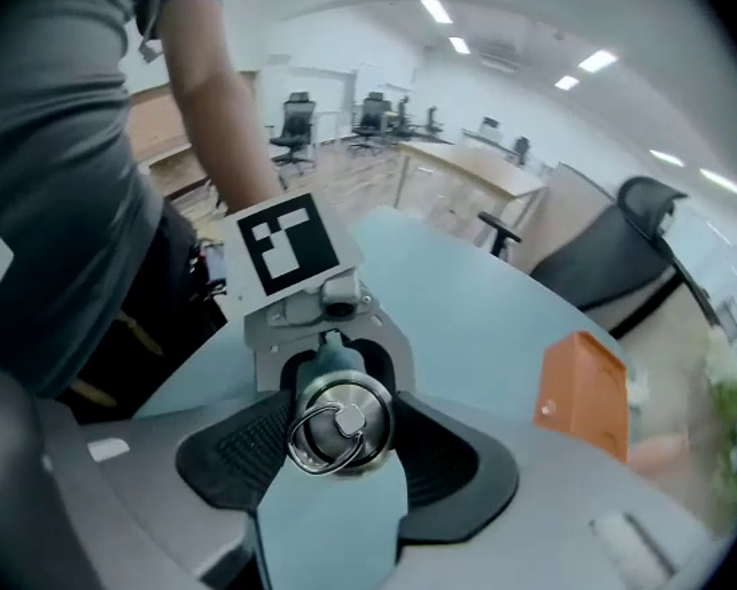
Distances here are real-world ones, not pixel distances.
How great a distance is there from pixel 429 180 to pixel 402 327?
3.440 metres

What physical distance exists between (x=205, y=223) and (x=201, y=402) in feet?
7.381

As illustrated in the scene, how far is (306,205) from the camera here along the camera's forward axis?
11.5 centimetres

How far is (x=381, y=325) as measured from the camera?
0.503 feet

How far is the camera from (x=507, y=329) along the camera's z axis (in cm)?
31.2

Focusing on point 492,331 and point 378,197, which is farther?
point 378,197

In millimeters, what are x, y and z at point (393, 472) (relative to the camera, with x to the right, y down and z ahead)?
(29, 177, 164)

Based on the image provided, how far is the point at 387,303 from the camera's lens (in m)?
0.304

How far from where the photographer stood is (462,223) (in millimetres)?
2228

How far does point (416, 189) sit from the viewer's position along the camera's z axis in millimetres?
2644

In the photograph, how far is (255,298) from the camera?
10.7cm

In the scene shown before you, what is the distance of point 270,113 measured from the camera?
2.183 meters

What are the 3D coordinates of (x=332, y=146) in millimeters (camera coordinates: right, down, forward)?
(-668, -3047, 3541)

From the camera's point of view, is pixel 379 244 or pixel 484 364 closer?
pixel 484 364

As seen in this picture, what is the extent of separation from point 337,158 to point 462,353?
12.285ft

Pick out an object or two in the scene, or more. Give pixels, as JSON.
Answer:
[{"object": "wire ring", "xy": [326, 433]}]

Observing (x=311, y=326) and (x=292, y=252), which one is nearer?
(x=292, y=252)

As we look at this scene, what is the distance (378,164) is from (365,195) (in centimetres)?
133.7
